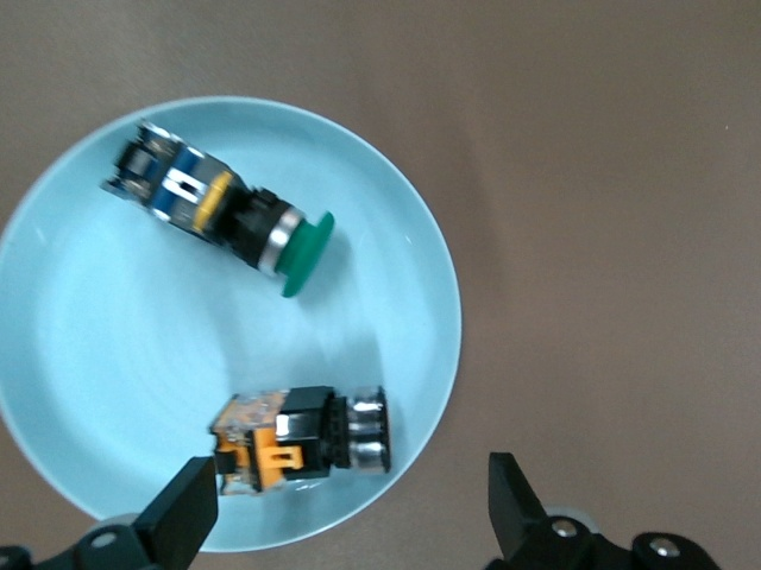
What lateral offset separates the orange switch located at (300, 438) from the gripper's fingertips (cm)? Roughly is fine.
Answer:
2 cm left or so.
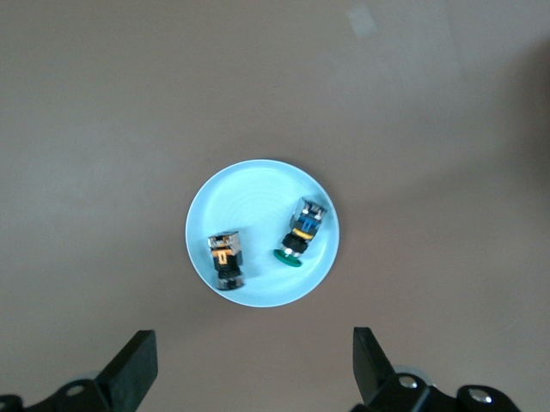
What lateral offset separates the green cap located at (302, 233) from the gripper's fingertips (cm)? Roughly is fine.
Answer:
4 cm right or so.
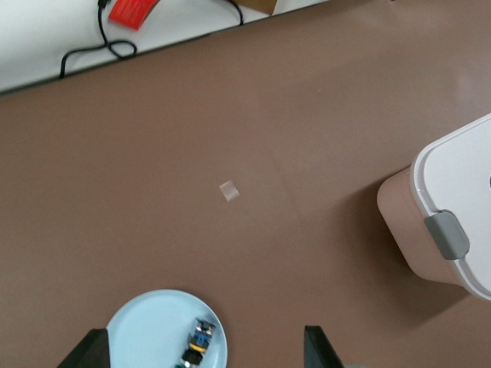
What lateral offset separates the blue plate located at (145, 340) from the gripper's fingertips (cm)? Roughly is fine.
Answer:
12 cm left or so.
